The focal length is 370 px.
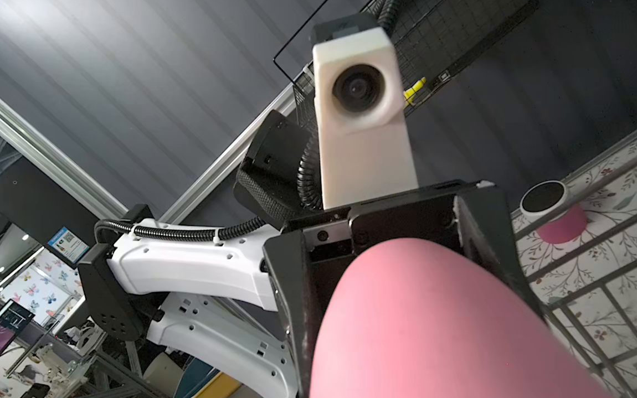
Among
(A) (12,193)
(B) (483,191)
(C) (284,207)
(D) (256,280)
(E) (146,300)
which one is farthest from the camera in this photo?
(A) (12,193)

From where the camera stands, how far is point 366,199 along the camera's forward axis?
19.3cm

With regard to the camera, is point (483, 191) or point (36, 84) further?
point (36, 84)

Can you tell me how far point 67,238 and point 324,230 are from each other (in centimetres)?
82.0

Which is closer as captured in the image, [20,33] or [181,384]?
[20,33]

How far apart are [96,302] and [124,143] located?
0.369 meters

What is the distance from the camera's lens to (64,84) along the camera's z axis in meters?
0.631

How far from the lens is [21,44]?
0.606 metres

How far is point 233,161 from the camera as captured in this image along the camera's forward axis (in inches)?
26.09

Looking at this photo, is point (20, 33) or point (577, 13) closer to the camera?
point (577, 13)

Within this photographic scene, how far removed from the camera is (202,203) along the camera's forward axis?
712mm

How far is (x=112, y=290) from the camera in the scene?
37.3 cm

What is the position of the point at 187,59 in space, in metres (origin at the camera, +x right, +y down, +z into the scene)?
(-0.213, -0.209, 0.603)

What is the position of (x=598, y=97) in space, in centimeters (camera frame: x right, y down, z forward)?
(43.9, -14.8, 60.5)

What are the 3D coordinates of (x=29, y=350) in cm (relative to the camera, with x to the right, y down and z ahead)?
(-219.6, 108.3, 272.0)

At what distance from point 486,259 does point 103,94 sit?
0.681 metres

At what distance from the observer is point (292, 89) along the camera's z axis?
60.3 cm

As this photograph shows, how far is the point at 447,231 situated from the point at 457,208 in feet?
0.037

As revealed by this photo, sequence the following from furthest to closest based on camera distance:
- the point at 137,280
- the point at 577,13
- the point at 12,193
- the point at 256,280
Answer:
the point at 12,193 → the point at 577,13 → the point at 137,280 → the point at 256,280

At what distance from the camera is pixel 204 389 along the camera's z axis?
2.779 ft

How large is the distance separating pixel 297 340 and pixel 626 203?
1.768ft

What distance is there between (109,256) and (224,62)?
35.5 cm

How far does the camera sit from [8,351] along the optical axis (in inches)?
106.05
